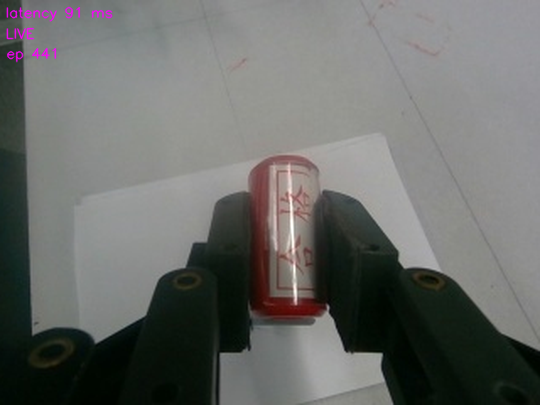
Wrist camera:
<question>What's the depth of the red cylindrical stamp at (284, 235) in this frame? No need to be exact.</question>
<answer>about 4 in</answer>
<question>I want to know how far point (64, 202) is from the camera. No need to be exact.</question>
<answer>about 7 in</answer>
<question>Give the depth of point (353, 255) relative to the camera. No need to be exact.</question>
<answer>about 3 in</answer>
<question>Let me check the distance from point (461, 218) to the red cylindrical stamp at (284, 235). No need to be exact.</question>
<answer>about 4 in</answer>
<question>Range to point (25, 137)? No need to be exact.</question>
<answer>about 7 in</answer>
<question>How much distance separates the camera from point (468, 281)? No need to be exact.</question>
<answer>about 6 in</answer>
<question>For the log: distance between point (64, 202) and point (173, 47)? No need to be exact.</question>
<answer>about 4 in</answer>
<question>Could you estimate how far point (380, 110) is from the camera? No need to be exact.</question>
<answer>about 8 in</answer>
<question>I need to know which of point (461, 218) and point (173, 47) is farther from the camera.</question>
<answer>point (173, 47)</answer>
